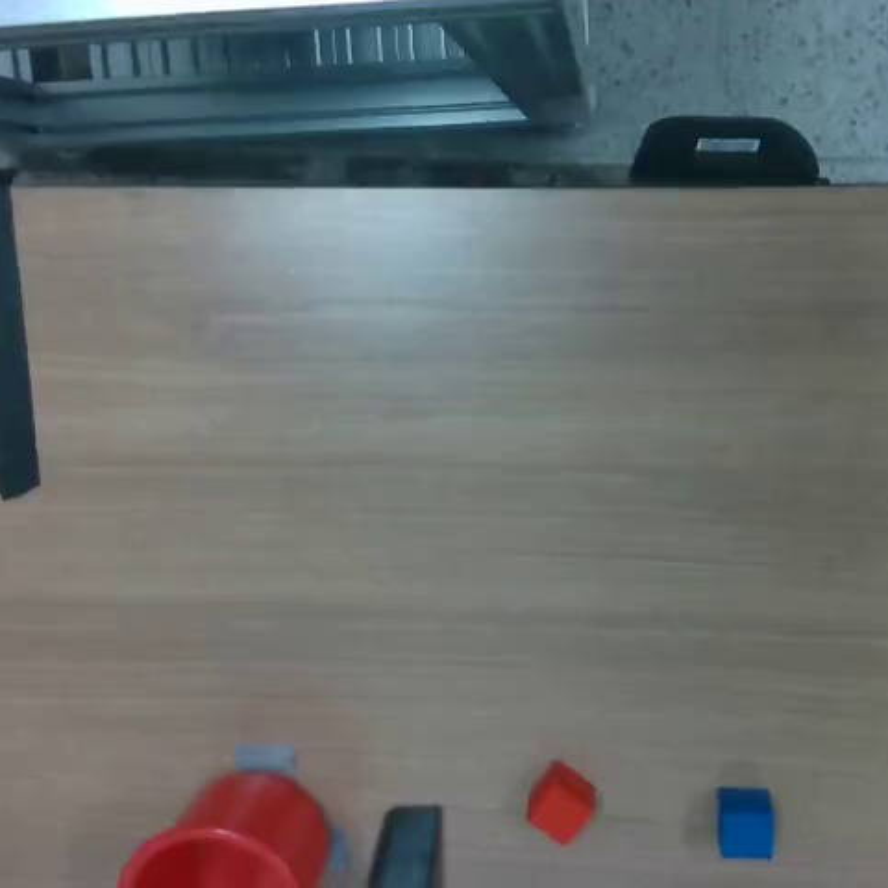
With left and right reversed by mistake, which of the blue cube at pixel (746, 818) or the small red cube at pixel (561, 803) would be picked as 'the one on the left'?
the blue cube
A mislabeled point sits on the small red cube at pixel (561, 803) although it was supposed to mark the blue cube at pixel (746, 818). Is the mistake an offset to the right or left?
left
